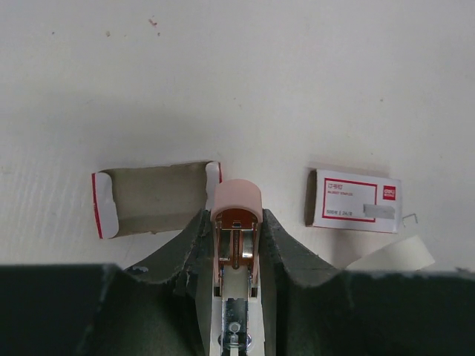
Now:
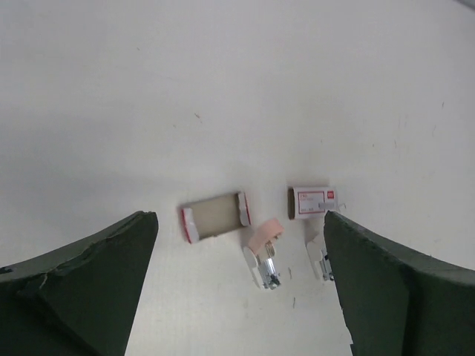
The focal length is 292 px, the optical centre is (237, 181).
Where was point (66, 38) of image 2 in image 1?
out of view
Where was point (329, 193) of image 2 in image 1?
[386, 189]
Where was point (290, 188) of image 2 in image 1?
[312, 171]
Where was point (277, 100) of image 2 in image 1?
[306, 18]
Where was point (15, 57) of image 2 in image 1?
out of view
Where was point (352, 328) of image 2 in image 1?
on the gripper
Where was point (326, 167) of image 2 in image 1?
[386, 145]
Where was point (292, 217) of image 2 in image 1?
[310, 222]
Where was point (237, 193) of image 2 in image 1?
[207, 162]
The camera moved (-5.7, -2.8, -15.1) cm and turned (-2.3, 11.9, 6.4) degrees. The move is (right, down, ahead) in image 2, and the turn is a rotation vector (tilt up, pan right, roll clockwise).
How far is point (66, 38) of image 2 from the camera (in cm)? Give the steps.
In image 1: out of view, so can't triangulate
Depth ≈ 25.8 cm
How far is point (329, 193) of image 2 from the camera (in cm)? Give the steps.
In image 1: (386, 189)
Lens distortion: small
Without the rotation = (386, 189) rotated by (2.3, -11.9, -6.4) degrees = (315, 165)
Shift in y = 165 - 193 = -28 px
Pixels from centre = 165 - 181 = -16 px
Depth = (focal length × move down - pixels from centre × move ahead) / shift = (292 × (-2.8) - (-16) × (-15.1)) / (-28) = (-817.6 - 241.6) / (-28) = -1059.2 / (-28) = 37.8 cm
